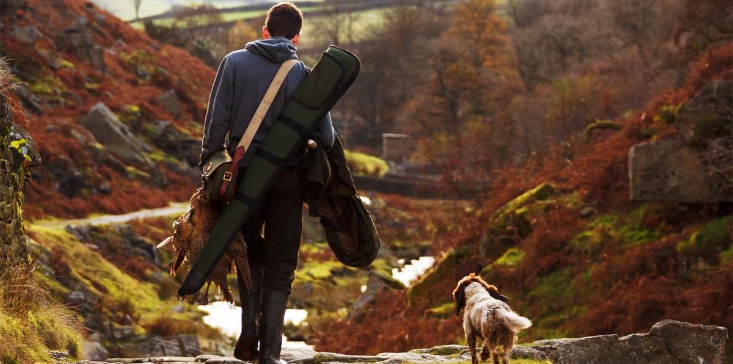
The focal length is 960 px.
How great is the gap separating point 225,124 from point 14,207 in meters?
2.76

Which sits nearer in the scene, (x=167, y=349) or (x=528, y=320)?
(x=528, y=320)

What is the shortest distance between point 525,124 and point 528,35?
22.9 m

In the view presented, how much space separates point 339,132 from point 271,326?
72.0 meters

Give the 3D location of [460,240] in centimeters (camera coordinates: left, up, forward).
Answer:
(-217, -135, 2227)

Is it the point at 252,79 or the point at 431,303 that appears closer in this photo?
the point at 252,79

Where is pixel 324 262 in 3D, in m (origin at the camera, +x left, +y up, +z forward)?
(1.65, -3.16, 37.94)

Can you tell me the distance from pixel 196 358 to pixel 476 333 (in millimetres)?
2436

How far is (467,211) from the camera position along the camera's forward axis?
30.9 m

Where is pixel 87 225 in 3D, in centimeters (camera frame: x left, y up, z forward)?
(840, -130, 2902)

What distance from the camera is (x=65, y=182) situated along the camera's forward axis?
33.0 metres

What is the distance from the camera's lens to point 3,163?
313 inches

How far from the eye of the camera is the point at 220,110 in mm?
6348

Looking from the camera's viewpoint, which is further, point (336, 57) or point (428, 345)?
point (428, 345)

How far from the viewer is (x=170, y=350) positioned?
74.2 ft

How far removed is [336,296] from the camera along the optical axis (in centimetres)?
3250

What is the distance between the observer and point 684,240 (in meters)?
16.7

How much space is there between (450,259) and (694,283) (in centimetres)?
658

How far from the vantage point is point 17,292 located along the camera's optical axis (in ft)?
24.1

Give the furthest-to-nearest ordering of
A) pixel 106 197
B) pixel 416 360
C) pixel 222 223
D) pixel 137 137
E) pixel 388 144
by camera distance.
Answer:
pixel 388 144, pixel 137 137, pixel 106 197, pixel 416 360, pixel 222 223

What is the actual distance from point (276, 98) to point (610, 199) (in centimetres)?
1435

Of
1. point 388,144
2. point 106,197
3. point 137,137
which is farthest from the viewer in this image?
point 388,144

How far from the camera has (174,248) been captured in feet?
21.5
